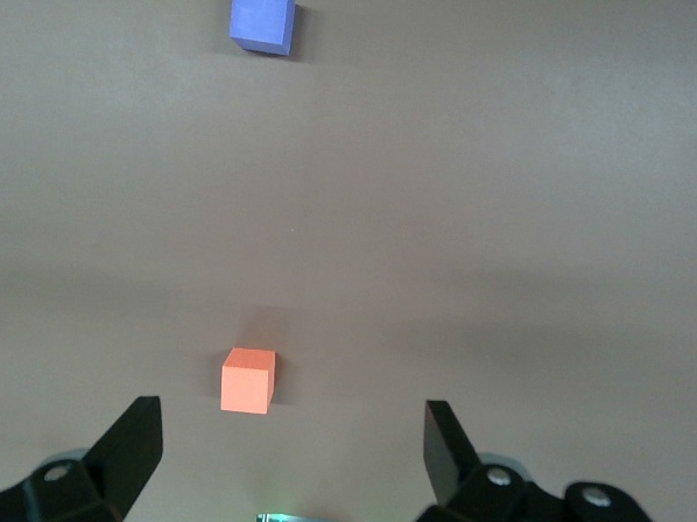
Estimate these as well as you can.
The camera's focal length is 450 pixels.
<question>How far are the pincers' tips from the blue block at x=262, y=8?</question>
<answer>44.9 centimeters from the fingertips.</answer>
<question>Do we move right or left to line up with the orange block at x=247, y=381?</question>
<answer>I'm going with left.</answer>
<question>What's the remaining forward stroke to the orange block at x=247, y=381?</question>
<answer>It's 39.8 centimeters.</answer>
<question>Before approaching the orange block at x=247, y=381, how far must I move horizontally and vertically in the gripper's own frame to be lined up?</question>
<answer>You'd move 8.7 centimeters to the left and 16.3 centimeters down.</answer>
